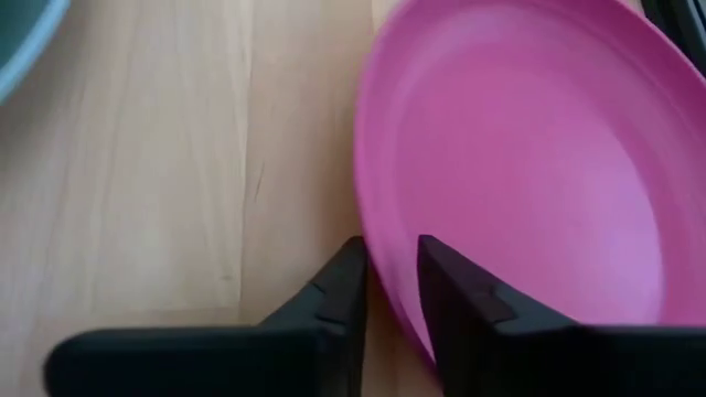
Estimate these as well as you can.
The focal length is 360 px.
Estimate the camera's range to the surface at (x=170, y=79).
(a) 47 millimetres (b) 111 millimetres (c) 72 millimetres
(b)
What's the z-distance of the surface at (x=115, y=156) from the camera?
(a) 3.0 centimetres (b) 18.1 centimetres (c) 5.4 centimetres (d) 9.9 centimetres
(d)
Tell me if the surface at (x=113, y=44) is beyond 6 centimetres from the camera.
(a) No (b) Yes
(b)
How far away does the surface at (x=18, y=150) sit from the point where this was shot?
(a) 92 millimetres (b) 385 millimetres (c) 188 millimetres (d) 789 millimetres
(a)
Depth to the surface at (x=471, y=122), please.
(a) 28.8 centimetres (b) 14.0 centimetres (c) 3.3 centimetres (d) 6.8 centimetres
(b)
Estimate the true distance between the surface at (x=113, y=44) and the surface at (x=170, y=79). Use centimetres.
1.9 centimetres
